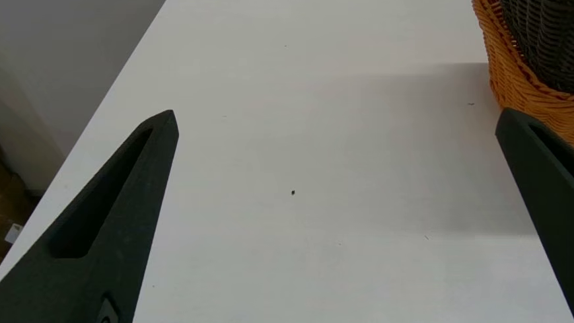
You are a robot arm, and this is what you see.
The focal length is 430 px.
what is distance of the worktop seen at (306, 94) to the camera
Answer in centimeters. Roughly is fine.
About 46 centimetres from the camera.
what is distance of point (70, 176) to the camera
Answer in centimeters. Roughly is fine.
About 40 centimetres from the camera.
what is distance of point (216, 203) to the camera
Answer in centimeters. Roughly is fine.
About 37 centimetres from the camera.
